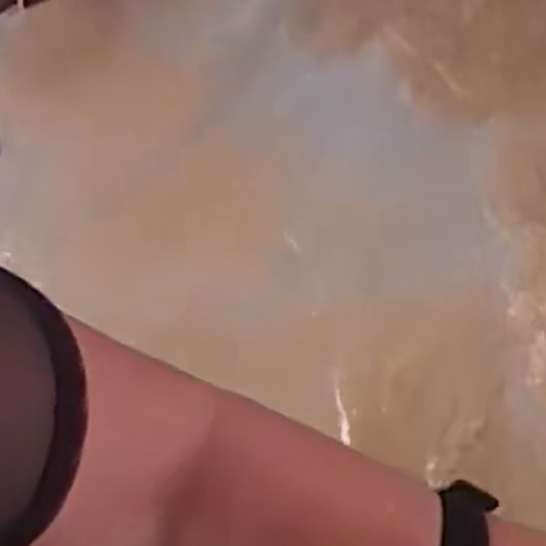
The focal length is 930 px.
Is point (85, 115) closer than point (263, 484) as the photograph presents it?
No

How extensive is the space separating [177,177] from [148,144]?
0.076 metres

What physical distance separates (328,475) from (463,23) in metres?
1.223

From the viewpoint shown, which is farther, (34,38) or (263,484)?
(34,38)

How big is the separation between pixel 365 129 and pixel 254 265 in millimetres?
274

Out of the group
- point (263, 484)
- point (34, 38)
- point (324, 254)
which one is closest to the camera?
point (263, 484)

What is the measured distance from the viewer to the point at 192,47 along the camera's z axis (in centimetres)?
152.4

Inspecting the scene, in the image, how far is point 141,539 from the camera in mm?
336

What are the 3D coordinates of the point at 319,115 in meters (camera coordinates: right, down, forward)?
(0.073, -0.246, 1.442)

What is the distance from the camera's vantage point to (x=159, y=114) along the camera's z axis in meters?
1.477

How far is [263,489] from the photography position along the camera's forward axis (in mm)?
348

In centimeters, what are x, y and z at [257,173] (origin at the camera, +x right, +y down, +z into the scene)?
(-2.2, -15.3, 142.4)

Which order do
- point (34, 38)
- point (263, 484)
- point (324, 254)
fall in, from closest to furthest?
point (263, 484) → point (324, 254) → point (34, 38)

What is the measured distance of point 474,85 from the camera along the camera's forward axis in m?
1.413

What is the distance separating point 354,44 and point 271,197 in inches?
11.42

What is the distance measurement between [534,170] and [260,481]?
3.622 feet

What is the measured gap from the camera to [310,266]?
53.82 inches

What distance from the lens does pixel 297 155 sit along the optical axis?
4.665ft

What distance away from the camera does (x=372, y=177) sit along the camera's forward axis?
1.402 meters

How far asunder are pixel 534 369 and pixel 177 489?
39.50 inches

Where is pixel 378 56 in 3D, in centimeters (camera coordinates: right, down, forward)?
(16.8, -34.5, 145.5)

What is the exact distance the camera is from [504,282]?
1310 mm
